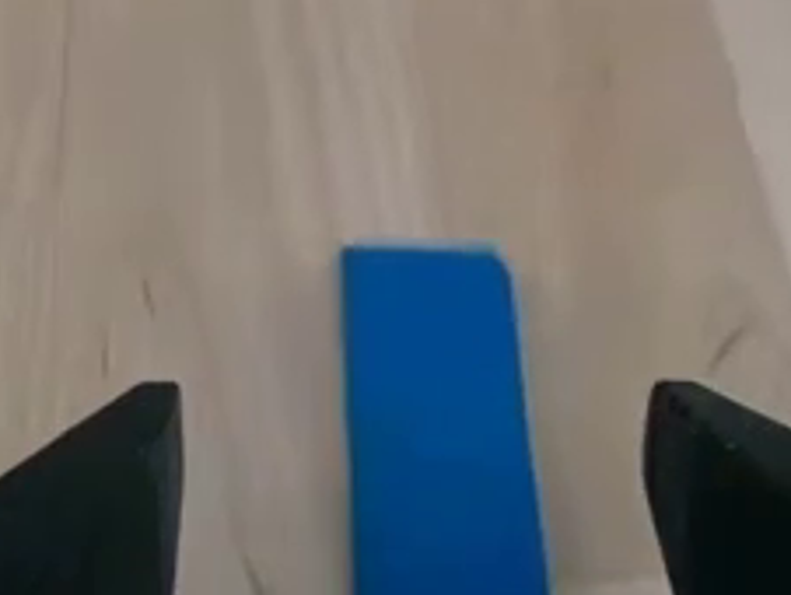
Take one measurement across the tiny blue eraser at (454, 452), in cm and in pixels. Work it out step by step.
True size ≈ 2.0 cm
Edges: (349, 457), (531, 450)
Apparent size = √((531 - 349)² + (457 - 450)²) = 182 px
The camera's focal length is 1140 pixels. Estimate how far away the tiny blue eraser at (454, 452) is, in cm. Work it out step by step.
Depth = focal length · true size / apparent size = 1140 · 2.0 / 182 = 12.5 cm
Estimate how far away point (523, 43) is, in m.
0.16
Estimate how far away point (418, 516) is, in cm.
12.2
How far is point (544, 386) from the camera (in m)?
0.14
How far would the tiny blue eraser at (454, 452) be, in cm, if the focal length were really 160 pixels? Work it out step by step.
Depth = focal length · true size / apparent size = 160 · 2.0 / 182 = 1.8 cm
